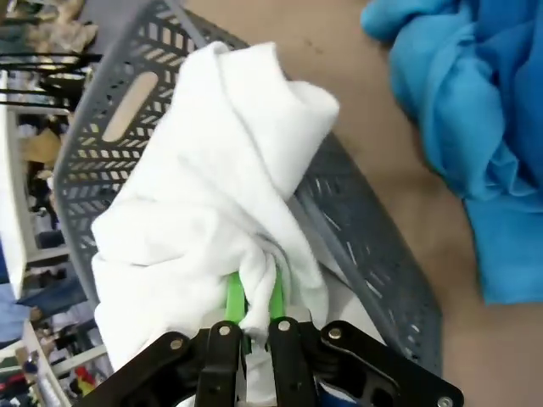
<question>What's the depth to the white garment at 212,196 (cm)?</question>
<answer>12.0 centimeters.</answer>
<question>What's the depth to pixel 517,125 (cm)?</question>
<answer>10.8 centimeters.</answer>
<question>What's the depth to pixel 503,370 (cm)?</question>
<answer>17.3 centimeters.</answer>
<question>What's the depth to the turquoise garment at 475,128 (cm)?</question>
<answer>12.4 centimeters.</answer>
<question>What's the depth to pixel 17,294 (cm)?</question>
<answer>113.8 centimeters.</answer>
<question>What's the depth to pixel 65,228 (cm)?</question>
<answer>24.2 centimeters.</answer>
